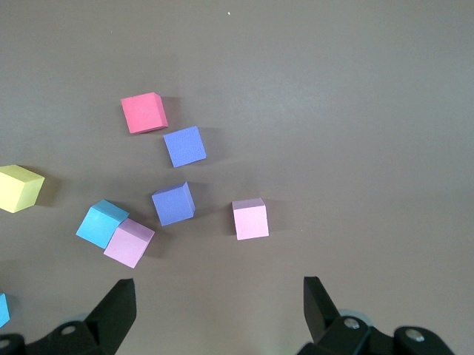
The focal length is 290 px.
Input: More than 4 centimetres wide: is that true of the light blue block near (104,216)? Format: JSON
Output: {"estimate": true}
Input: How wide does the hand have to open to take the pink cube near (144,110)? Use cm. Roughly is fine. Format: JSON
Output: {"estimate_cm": 6}
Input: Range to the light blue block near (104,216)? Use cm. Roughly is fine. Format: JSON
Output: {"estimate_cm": 52}
